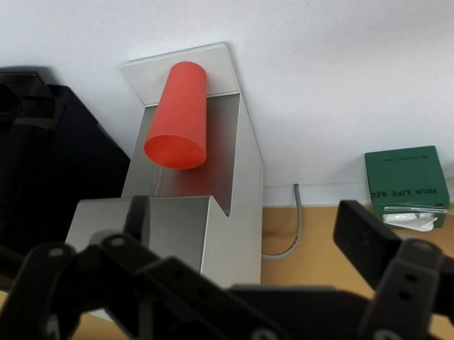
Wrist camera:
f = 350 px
| the red cup seen at (174,144) max extent | 0.165 m. |
